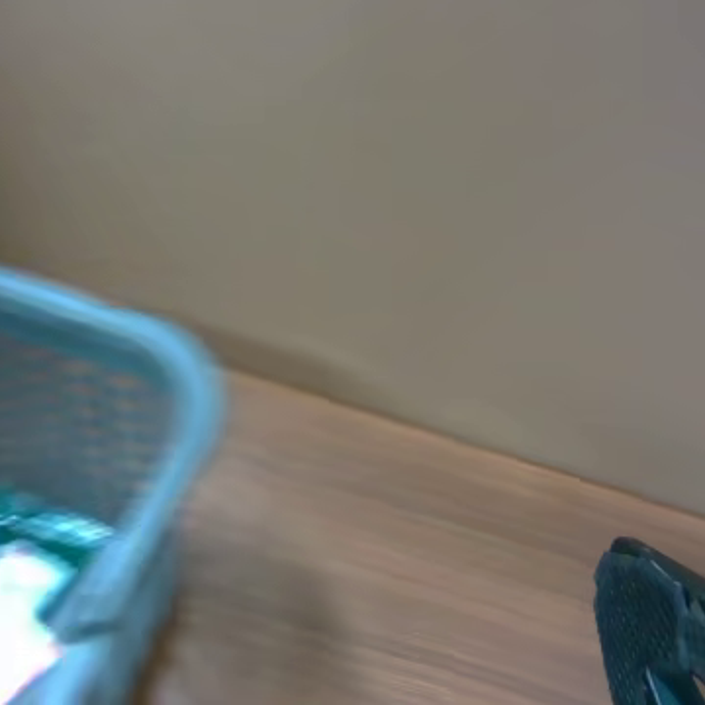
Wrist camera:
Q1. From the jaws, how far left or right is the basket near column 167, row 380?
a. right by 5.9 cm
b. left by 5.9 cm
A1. b. left by 5.9 cm

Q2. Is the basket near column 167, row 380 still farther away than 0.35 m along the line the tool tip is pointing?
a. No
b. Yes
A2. a. No

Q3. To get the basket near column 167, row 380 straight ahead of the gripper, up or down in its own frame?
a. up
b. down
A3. b. down

